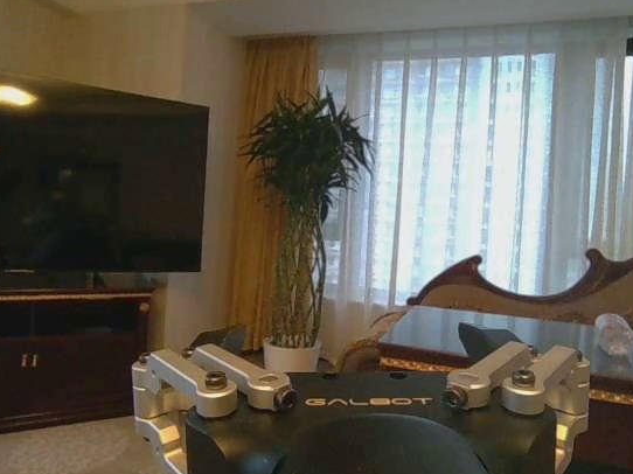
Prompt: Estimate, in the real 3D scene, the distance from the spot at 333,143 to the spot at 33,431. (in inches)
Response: The distance is about 78.7 in.

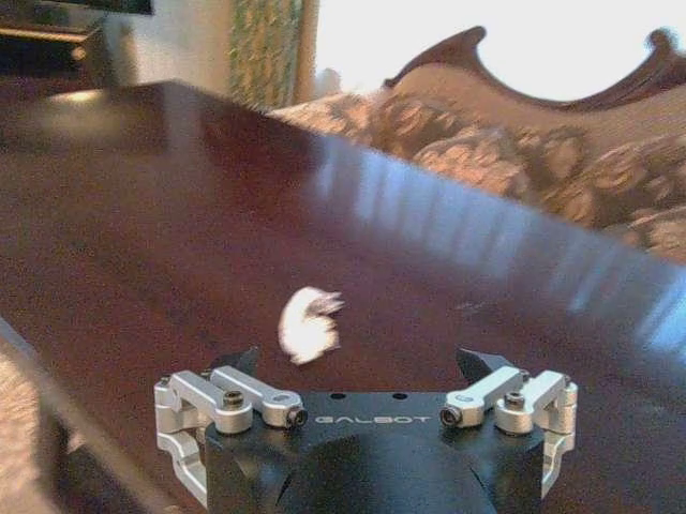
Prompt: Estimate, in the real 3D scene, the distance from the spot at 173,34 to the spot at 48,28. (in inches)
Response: The distance is about 27.5 in.

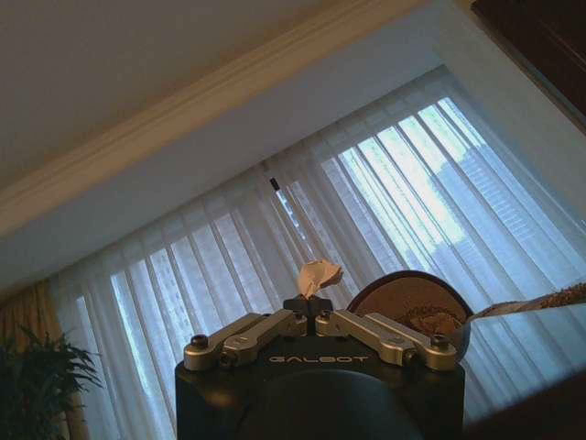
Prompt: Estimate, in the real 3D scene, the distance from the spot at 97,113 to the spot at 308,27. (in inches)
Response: The distance is about 48.8 in.

